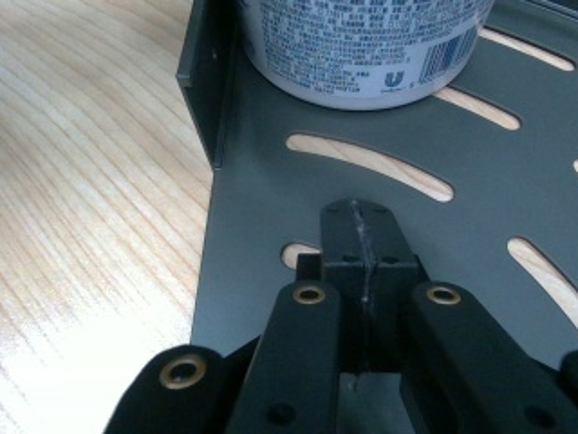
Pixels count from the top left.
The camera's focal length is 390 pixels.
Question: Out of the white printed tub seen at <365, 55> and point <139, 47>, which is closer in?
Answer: the white printed tub seen at <365, 55>

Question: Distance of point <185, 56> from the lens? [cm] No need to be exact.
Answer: ~10 centimetres

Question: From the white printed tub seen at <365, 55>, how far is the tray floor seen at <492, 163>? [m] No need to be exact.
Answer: ~0.05 metres

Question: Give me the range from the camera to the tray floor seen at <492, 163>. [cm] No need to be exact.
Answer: ~12 centimetres

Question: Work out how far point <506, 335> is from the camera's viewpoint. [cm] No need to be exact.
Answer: ~6 centimetres

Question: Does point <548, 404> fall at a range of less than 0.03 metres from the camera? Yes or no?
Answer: no

